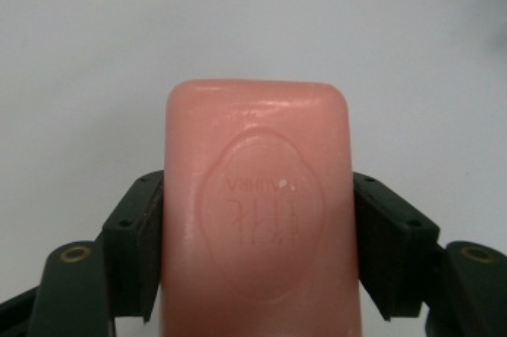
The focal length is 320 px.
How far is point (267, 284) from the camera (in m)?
0.077
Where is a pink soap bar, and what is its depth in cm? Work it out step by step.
Location: (260, 257)
Edge pixels: (164, 216), (352, 216)
Size in pixels = 352 - 164 = 188 px
Physical size ≈ 4.9 cm
Depth = focal length · physical size / size in pixels = 320 · 4.9 / 188 = 8.3 cm
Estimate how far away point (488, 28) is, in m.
0.197
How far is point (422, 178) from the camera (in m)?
0.166
